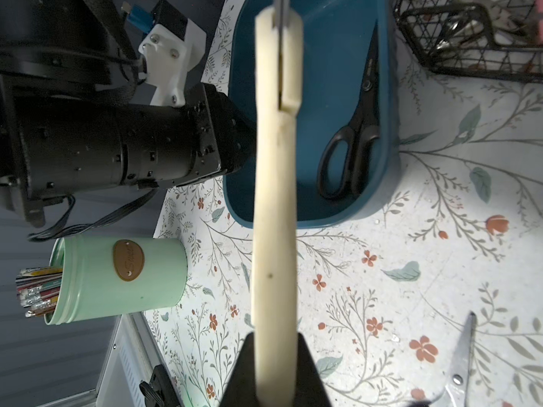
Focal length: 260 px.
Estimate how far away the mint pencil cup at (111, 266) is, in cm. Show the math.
Physical size ≈ 9.9 cm
Endpoints: (107, 237), (119, 314)
Size in the image = √((119 - 107)² + (314 - 237)²) = 78 px
Distance from the camera = focal length × physical size / size in the image = 260 × 9.9 / 78 = 33.0 cm
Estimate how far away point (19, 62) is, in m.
0.116
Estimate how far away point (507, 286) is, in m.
0.159
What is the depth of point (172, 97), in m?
0.231
